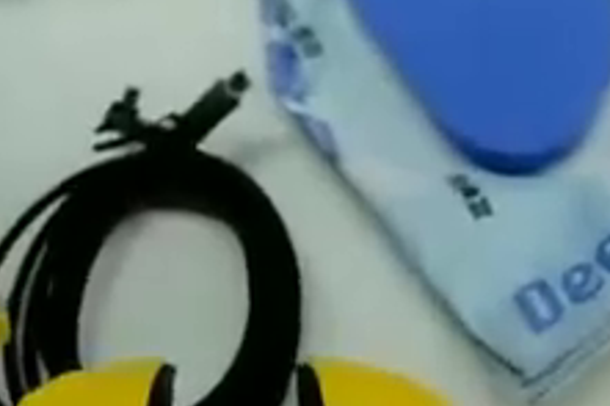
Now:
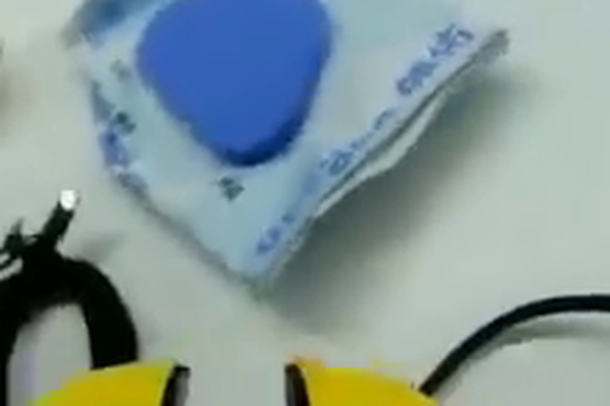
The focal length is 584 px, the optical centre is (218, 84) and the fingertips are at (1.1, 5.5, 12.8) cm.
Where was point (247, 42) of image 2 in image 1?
[513, 4]
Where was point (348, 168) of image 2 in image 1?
out of view
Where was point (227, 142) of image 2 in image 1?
[470, 131]
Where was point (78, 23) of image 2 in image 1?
out of view
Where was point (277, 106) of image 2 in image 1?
[552, 111]
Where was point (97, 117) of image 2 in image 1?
[269, 17]
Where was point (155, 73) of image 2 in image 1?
out of view
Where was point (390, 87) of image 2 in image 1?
out of view
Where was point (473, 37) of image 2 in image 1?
out of view
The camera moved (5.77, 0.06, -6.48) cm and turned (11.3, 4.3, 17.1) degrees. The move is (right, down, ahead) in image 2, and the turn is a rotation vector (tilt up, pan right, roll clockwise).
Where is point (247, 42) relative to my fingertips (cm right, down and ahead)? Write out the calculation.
Match in image 1: (513, 4)
Lens distortion: too large to triangulate
Estimated depth ≈ 22.8 cm
Right of the camera = (x − centre x) × depth / focal length = (247 − 218) × 22.8 / 584 = 1.1 cm
Down from the camera = (y − centre y) × depth / focal length = (42 − 84) × 22.8 / 584 = -1.6 cm
From the fingertips = (right, down, depth) − fingertips = (1.1, -1.6, 22.8) − (1.1, 5.5, 12.8) = (0.0, -7.1, 10.0) cm
If I closed now, would that point be between the fingertips? no
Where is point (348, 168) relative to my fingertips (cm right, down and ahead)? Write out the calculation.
Match in image 1: out of view, so can't triangulate
Estimated depth ≈ 15.2 cm
Right of the camera = (x − centre x) × depth / focal length = (348 − 218) × 15.2 / 584 = 3.4 cm
Down from the camera = (y − centre y) × depth / focal length = (168 − 84) × 15.2 / 584 = 2.2 cm
From the fingertips = (right, down, depth) − fingertips = (3.4, 2.2, 15.2) − (1.1, 5.5, 12.8) = (2.3, -3.3, 2.4) cm
If I closed now, would that point be between the fingertips? no
